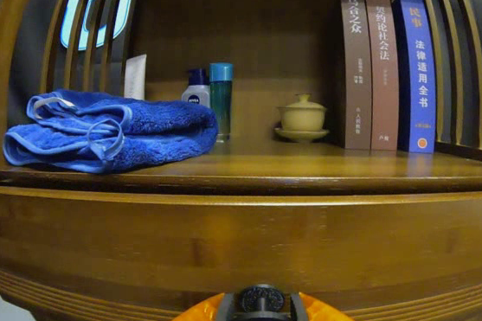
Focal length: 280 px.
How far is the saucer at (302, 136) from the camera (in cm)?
43.6
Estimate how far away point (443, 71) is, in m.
0.331
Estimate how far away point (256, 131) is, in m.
0.501
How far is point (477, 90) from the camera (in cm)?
25.4
